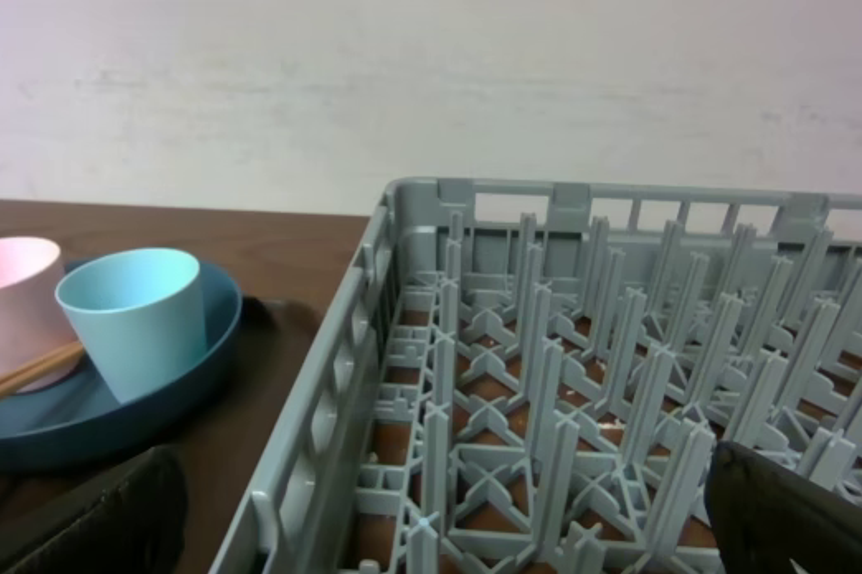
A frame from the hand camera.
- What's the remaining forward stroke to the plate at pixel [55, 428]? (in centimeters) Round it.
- Roughly 14 centimeters ahead of the tips.
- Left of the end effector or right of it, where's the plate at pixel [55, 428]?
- Easy: left.
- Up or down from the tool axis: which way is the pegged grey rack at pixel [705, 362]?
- You'd move down.
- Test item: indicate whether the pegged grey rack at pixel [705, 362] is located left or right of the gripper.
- Right, I think.
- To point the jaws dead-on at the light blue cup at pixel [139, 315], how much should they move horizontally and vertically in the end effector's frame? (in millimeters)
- It's 158 millimeters left and 57 millimeters down in the gripper's frame.
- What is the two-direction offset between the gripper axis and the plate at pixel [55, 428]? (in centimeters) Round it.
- To line the gripper up with the plate at pixel [55, 428] in its own frame, it should move 19 centimeters left and 10 centimeters down.
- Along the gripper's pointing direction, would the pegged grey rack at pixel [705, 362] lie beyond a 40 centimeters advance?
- No
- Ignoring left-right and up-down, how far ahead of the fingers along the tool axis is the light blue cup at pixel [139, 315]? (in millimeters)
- Looks like 181 millimeters.
